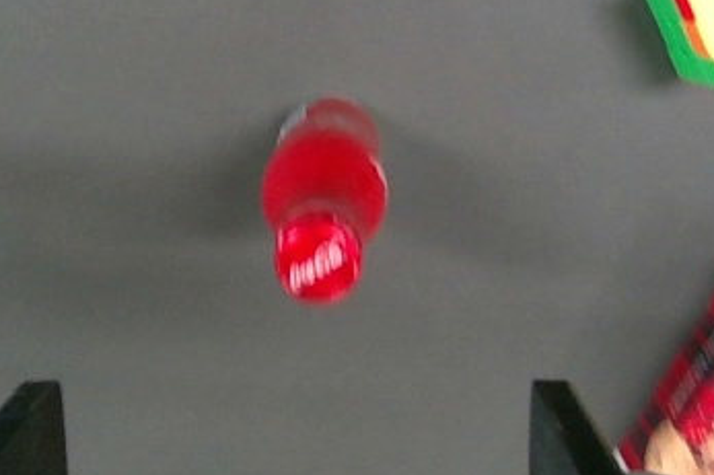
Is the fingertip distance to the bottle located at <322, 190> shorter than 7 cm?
no

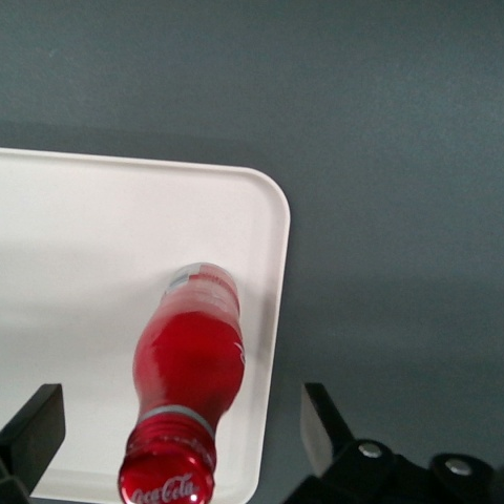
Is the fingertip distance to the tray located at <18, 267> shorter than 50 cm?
yes

